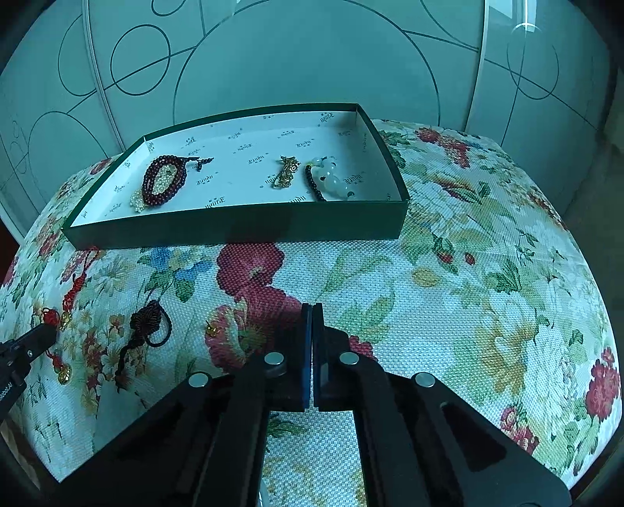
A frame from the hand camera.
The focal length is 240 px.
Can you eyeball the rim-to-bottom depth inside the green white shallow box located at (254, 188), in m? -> 0.035
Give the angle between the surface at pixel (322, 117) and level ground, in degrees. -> 82
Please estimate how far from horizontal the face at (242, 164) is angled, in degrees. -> 0
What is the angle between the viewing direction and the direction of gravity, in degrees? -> 39
